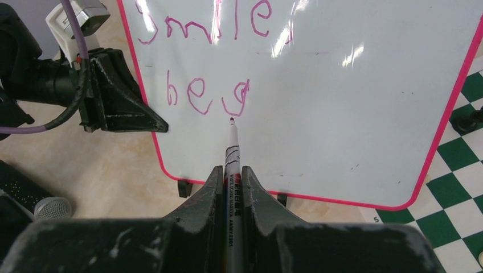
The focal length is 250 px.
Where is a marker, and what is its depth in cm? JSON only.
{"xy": [230, 168], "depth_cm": 13.5}
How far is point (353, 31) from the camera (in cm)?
22.2
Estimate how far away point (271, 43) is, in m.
0.25
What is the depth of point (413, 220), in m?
0.32
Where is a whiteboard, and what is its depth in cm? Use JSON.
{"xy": [329, 72], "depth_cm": 24.7}
